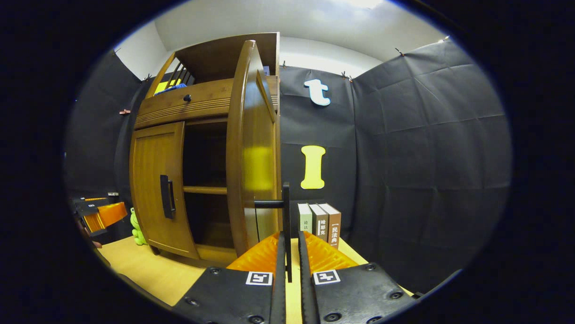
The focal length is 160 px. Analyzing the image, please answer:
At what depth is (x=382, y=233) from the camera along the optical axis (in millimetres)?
723

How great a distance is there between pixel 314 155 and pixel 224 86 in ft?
2.516

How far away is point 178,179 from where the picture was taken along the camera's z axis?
354 millimetres

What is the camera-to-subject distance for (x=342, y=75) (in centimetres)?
119.7

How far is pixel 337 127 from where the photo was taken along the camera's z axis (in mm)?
1060

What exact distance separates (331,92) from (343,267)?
132.3 cm

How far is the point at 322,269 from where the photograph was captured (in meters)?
0.069

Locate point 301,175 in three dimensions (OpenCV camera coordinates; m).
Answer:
(0.097, 0.105, 1.010)

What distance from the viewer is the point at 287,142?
40.22 inches

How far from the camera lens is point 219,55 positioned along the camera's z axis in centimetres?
60.5

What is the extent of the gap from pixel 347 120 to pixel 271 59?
29.45 inches

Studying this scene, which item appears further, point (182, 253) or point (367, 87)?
point (367, 87)

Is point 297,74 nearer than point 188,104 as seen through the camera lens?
No

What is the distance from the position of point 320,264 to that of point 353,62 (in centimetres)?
244.3

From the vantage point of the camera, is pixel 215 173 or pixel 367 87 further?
pixel 367 87

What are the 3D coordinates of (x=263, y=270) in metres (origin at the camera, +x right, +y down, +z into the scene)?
(-0.015, 0.076, 0.071)

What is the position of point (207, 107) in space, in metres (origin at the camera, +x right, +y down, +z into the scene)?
(-0.237, -0.186, 0.381)

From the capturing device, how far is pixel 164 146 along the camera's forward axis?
1.173 feet

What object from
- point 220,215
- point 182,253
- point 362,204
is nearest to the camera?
point 182,253

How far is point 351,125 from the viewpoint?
1077 millimetres

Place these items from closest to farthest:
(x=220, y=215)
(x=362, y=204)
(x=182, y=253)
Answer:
1. (x=182, y=253)
2. (x=220, y=215)
3. (x=362, y=204)

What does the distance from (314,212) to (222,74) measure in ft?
3.510

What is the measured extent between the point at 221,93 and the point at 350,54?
7.798 ft
